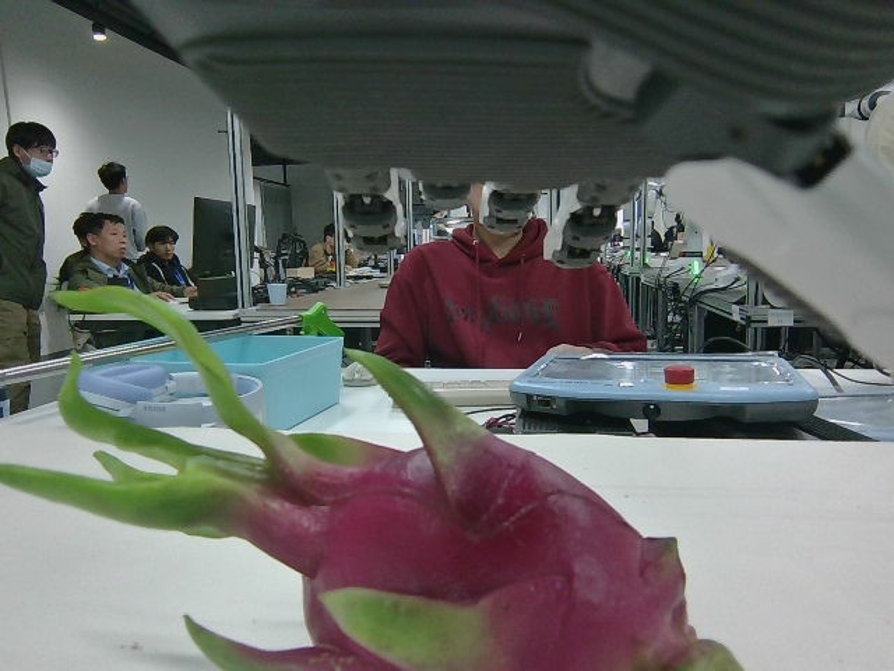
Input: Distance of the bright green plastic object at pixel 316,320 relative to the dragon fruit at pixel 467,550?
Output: 1.081 m
